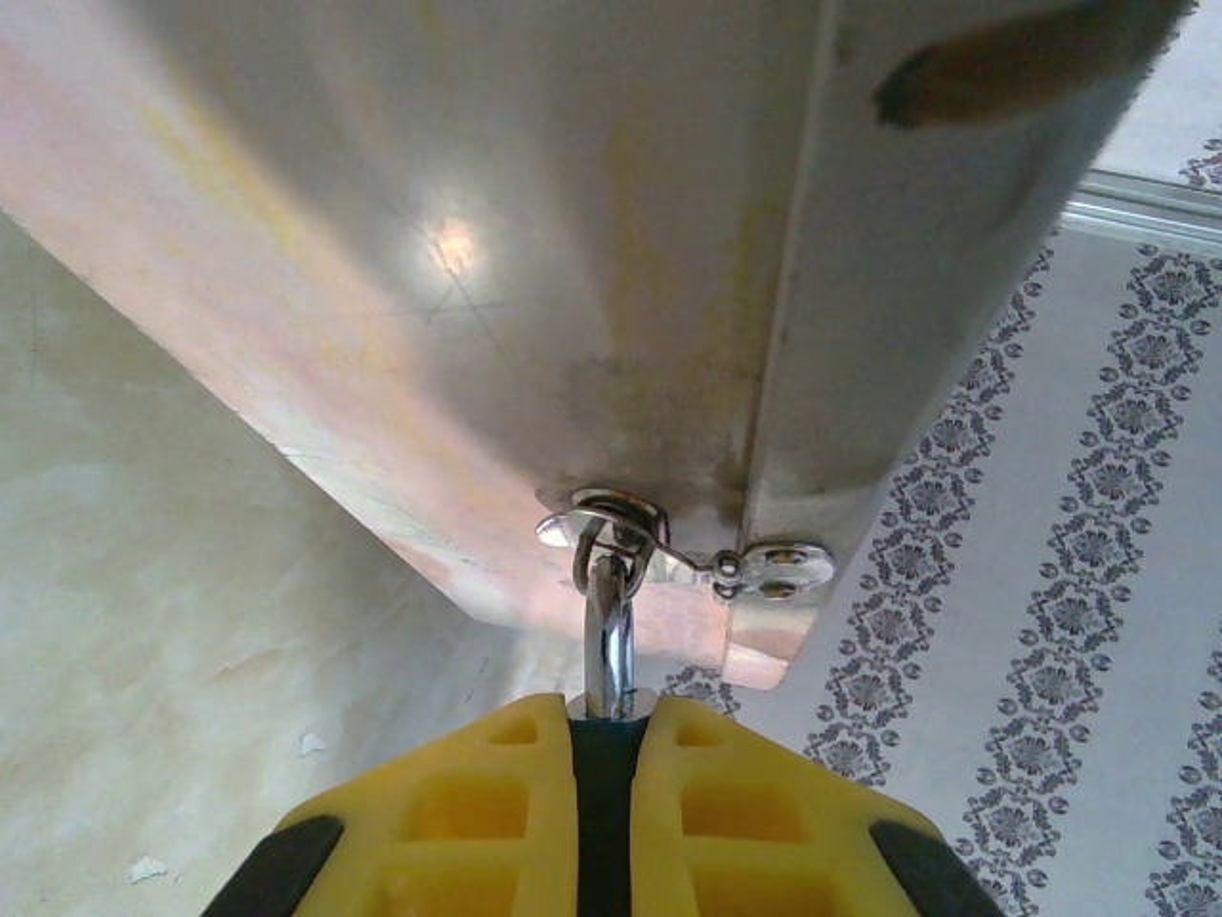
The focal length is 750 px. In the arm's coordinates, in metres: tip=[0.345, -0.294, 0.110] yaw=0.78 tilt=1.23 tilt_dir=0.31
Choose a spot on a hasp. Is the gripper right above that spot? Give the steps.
Hasp: pixel (621, 520)
Where the gripper would land: (47, 508)
Error right in the image ≈ 0.020 m
Error up in the image ≈ 0.018 m
Image right, in the arm's axes = (cos(yaw), sin(yaw)) = (cos(0.78), sin(0.78)) = (0.711, 0.703)
Image up, in the arm's axes = (-sin(yaw), cos(yaw)) = (-0.703, 0.711)
Move = error right × image right + error up × image up = 0.020 × (0.711, 0.703) + 0.018 × (-0.703, 0.711) = (0.002, 0.027) m
New position = tip + move = (0.345, -0.294) + (0.002, 0.027) = (0.347, -0.267) m
Length of the move = √(0.002² + 0.027²) = 0.027 m
Lined up (within 0.02 m)? 0.027 ≥ 0.02, so no
